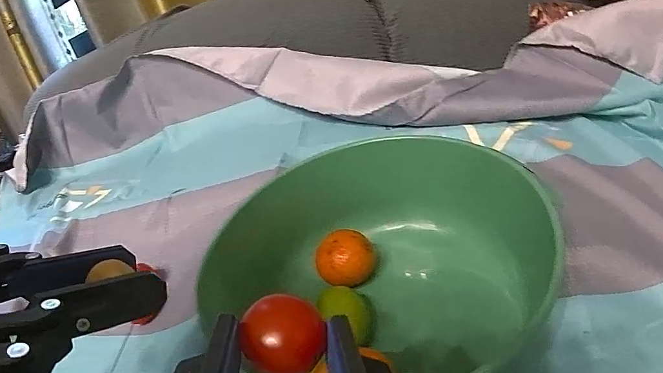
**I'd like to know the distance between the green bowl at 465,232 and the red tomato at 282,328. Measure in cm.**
19.8 cm

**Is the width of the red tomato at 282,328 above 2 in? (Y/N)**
N

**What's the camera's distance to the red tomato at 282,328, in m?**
0.113 m

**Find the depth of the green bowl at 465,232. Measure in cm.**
26.1 cm

